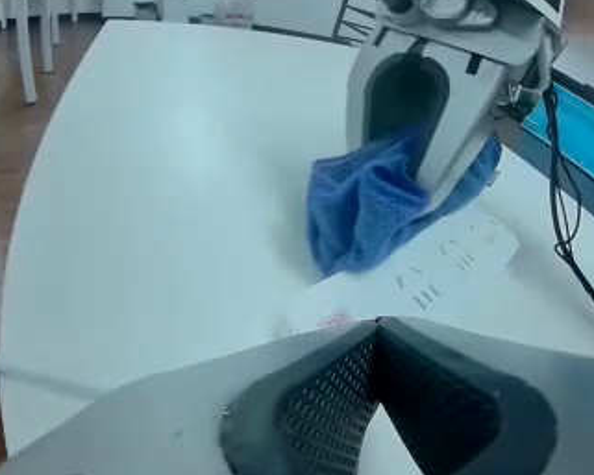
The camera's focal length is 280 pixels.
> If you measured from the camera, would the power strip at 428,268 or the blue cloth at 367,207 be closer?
the blue cloth
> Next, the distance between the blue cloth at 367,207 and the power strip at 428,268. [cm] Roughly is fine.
6 centimeters
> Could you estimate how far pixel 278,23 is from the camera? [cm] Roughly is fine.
304 centimeters
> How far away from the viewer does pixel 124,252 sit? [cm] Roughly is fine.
15 centimeters
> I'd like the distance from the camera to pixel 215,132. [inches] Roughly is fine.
9 inches
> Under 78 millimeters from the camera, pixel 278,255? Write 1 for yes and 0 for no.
0
